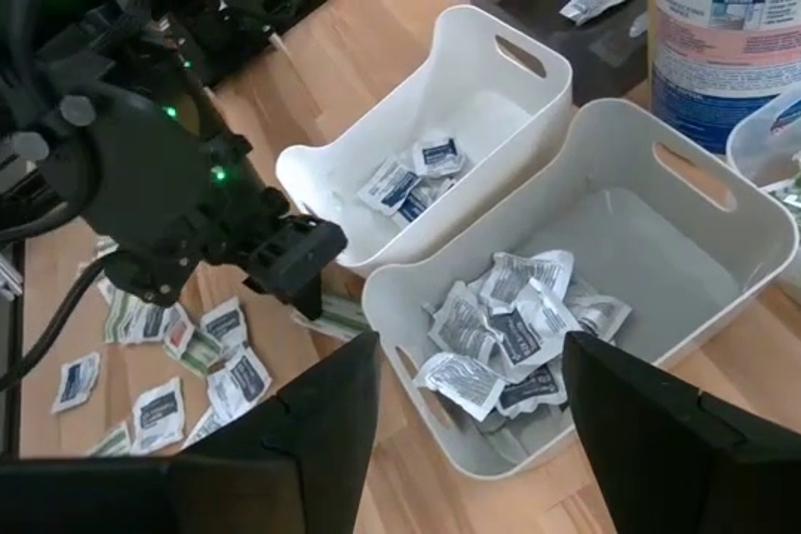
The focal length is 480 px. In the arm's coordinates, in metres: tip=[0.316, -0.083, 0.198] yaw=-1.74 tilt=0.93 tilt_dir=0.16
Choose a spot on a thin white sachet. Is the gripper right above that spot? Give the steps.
Thin white sachet: at (456, 376)
Going straight down, the gripper lands at: (595, 458)
Offset right in the image ~ -0.067 m
Offset up in the image ~ 0.043 m
Image right, in the arm's axes = (cos(yaw), sin(yaw)) = (cos(-1.74), sin(-1.74)) = (-0.168, -0.986)
Image up, in the arm's axes = (-sin(yaw), cos(yaw)) = (0.986, -0.168)
Move = offset right * image right + offset up * image up = -0.067 * (-0.168, -0.986) + 0.043 * (0.986, -0.168) = (0.054, 0.059) m
Goal = tip + move = (0.316, -0.083) + (0.054, 0.059) = (0.370, -0.024) m
Distance to move = sqrt(0.054**2 + 0.059**2) = 0.080 m
Lined up (within 0.02 m)? 0.080 >= 0.02, so no
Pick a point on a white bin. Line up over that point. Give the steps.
White bin: at (481, 95)
Going straight down, the gripper lands at: (595, 458)
Offset right in the image ~ -0.046 m
Offset up in the image ~ 0.279 m
Image right, in the arm's axes = (cos(yaw), sin(yaw)) = (cos(-1.74), sin(-1.74)) = (-0.168, -0.986)
Image up, in the arm's axes = (-sin(yaw), cos(yaw)) = (0.986, -0.168)
Move = offset right * image right + offset up * image up = -0.046 * (-0.168, -0.986) + 0.279 * (0.986, -0.168) = (0.283, -0.002) m
Goal = tip + move = (0.316, -0.083) + (0.283, -0.002) = (0.599, -0.085) m
Distance to move = sqrt(0.283**2 + (-0.002)**2) = 0.283 m
Lined up before moving (within 0.02 m)? 0.283 >= 0.02, so no
